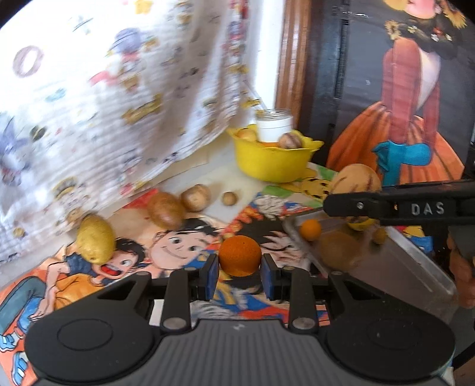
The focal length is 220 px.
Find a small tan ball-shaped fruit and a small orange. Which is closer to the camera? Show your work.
Small tan ball-shaped fruit: at (196, 197), depth ≈ 35.3 cm
Small orange: at (240, 254), depth ≈ 14.9 cm
Compare the depths: 14.9 < 35.3
Answer: small orange
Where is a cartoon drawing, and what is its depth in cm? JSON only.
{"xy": [403, 145], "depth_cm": 63.3}
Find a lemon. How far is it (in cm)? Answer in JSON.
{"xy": [96, 237], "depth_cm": 22.0}
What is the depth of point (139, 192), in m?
0.355
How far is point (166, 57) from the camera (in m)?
0.238
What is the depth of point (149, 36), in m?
0.198
